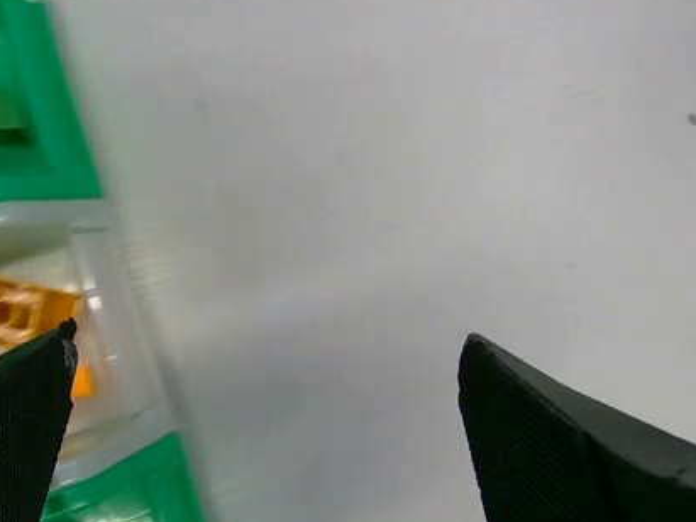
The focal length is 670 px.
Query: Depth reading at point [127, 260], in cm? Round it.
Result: About 35 centimeters
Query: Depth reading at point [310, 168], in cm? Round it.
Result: About 39 centimeters
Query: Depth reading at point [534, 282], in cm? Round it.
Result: About 43 centimeters
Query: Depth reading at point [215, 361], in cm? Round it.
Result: About 36 centimeters
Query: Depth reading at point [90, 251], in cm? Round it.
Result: About 31 centimeters
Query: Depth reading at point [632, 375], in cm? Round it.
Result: About 44 centimeters
